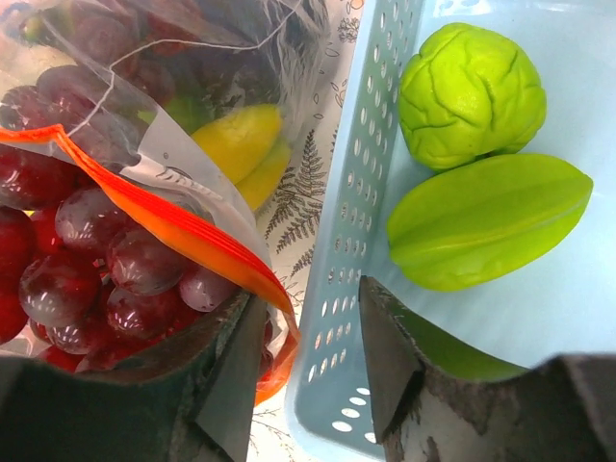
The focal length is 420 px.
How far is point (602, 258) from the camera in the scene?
0.21 m

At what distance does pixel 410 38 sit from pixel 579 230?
0.468ft

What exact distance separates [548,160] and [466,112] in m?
0.05

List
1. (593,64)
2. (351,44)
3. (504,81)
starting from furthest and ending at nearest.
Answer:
1. (351,44)
2. (593,64)
3. (504,81)

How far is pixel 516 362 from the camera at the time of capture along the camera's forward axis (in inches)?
8.70

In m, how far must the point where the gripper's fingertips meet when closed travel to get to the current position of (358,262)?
0.08

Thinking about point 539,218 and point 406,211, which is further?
point 406,211

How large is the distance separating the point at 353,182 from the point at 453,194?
50mm

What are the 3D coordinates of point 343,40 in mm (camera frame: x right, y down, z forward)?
(23, -125, 273)

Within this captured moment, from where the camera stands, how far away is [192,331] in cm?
9.4

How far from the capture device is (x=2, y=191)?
0.12 metres

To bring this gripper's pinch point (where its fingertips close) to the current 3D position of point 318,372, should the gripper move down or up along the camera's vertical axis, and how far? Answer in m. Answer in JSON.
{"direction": "down", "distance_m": 0.046}

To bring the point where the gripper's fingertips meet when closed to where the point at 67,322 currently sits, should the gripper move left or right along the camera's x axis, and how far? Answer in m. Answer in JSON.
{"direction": "left", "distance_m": 0.074}

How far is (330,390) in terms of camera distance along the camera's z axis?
0.21 metres

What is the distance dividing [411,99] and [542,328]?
0.14 m

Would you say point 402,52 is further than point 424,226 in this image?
Yes

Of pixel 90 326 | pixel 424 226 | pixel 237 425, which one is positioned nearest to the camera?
pixel 237 425

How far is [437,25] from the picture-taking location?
0.25 metres

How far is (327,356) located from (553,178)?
136 mm

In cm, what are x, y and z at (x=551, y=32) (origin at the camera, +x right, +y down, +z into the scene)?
(13.7, -11.2, 23.2)

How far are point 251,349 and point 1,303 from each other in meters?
0.08

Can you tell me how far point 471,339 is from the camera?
22.9 cm

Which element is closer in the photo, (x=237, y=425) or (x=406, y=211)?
(x=237, y=425)

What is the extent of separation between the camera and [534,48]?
234 mm

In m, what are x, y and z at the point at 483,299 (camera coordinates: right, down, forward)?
(0.098, 0.038, 0.229)

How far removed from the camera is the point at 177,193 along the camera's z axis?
12.0 cm

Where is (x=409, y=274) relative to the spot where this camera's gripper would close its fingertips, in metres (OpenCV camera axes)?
(0.049, 0.002, 0.058)
